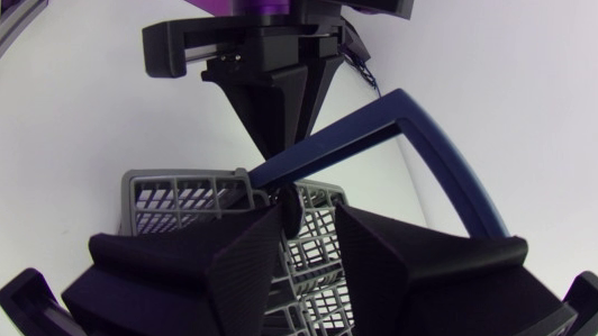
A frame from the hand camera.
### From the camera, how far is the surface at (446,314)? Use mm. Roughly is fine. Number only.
35

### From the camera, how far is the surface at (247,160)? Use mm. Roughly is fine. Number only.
302

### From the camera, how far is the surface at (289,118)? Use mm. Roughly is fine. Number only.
135

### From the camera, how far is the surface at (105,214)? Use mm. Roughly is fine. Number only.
160

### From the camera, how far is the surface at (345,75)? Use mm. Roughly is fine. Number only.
712

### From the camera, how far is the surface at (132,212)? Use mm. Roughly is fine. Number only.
83

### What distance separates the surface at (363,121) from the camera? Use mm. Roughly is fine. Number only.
92

